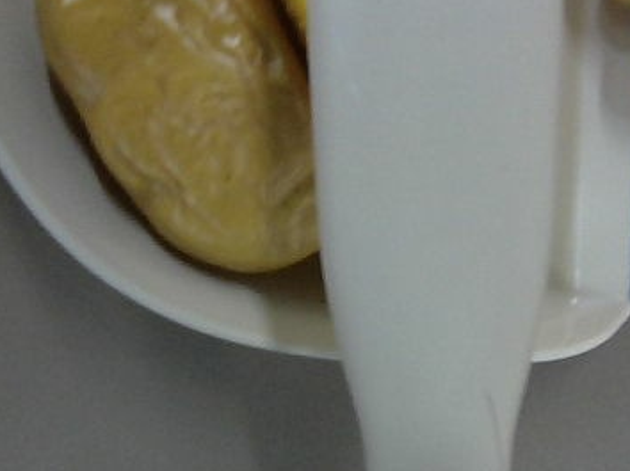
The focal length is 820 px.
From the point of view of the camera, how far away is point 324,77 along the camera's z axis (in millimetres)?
123

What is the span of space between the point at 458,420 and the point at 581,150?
0.133 meters

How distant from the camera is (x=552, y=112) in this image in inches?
4.83

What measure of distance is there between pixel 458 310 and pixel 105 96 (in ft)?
0.366

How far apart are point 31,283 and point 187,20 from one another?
0.121 metres

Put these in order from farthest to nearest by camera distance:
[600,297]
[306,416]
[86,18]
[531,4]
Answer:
[306,416], [600,297], [86,18], [531,4]

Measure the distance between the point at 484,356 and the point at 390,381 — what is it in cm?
1.4

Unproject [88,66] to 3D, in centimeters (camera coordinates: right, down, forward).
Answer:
(-5.1, -3.8, 19.3)

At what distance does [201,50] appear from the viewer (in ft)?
0.621

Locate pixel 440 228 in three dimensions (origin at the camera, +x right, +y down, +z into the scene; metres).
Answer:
(0.018, -0.001, 0.116)

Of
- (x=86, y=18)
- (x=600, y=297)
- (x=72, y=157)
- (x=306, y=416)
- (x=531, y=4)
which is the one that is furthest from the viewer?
(x=306, y=416)

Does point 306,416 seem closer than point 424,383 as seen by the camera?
No

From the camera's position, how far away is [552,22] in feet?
0.395

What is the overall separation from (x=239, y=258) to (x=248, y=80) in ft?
0.140

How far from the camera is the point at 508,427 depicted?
0.121m

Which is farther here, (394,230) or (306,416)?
(306,416)

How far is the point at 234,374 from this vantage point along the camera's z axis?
0.871 feet

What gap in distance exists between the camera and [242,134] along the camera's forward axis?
19.1 centimetres

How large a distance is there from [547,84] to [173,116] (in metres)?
0.098

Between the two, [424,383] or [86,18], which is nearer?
[424,383]

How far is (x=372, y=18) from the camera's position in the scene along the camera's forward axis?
0.116 metres

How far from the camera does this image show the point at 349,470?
26.7 centimetres

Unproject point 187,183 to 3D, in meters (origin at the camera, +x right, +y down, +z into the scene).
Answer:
(-0.030, -0.012, 0.195)
